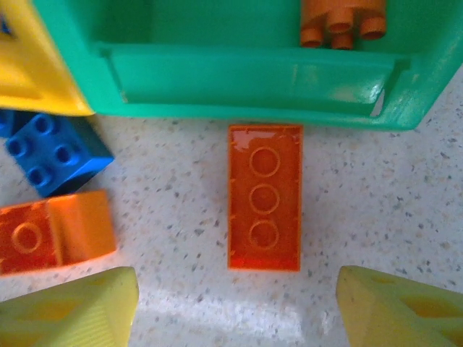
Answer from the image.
Suppose the orange brick at pixel column 343, row 22 got nudged directly toward the sloped brick at pixel column 54, row 231. Would it move to the left or right in the image?
A: right
B: left
B
After the blue brick at pixel column 58, row 153 and the orange brick at pixel column 343, row 22 trade places, the orange brick at pixel column 343, row 22 ends up on which side of where it started in the image, left or right?
A: left
B: right
A
